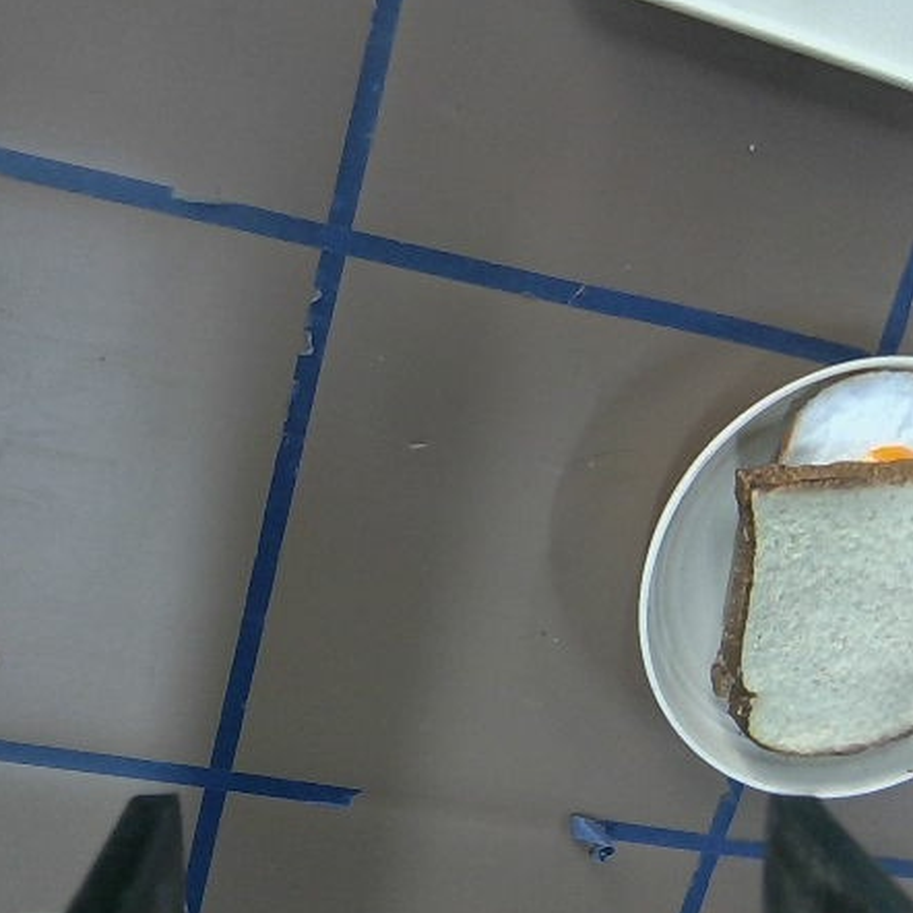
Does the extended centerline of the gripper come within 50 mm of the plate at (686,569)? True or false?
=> False.
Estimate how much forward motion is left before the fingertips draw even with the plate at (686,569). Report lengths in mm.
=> About 256 mm.
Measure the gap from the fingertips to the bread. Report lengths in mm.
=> About 287 mm.
